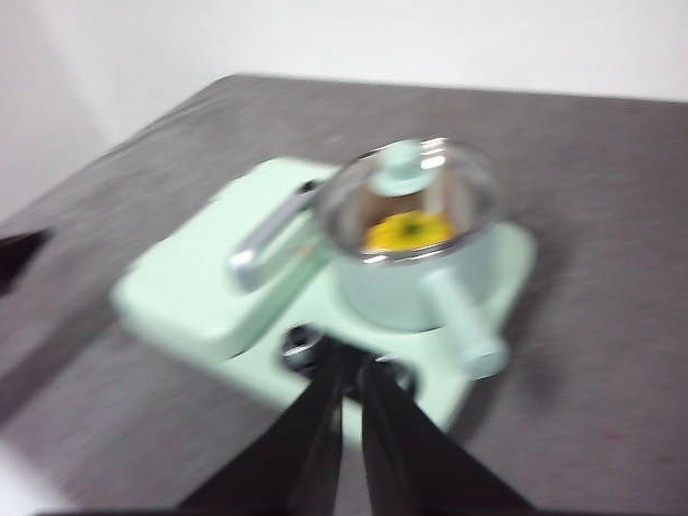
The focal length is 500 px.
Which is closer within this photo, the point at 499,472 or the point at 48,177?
the point at 499,472

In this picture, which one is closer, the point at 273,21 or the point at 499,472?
the point at 499,472

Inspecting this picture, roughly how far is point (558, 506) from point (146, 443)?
35.2 centimetres

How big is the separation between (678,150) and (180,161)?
0.74m

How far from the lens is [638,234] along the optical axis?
1.722 feet

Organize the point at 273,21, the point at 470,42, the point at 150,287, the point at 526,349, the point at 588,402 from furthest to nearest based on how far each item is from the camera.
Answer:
1. the point at 273,21
2. the point at 470,42
3. the point at 150,287
4. the point at 526,349
5. the point at 588,402

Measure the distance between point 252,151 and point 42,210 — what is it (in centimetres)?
36.0

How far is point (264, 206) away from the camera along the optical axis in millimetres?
547

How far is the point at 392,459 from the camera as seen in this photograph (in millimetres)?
79

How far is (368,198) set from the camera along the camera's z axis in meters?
0.45

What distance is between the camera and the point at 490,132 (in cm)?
73.1

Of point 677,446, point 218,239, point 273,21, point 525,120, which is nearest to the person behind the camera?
point 677,446

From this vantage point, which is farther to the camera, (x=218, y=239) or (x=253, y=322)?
(x=218, y=239)

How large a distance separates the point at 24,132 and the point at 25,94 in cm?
10.4

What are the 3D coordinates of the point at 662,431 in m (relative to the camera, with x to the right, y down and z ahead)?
(0.241, 0.132, 0.376)

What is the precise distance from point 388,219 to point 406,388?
0.15 meters

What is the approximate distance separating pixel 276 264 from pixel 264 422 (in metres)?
0.14

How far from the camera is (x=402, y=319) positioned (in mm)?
415

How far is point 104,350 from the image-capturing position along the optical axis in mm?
565

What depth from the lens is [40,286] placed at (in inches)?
26.78

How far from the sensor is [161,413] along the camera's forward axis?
0.48m

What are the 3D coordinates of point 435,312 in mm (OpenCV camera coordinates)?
(70, 41, 377)

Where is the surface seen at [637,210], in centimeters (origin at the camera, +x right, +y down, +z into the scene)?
(32.6, -5.3, 55.1)
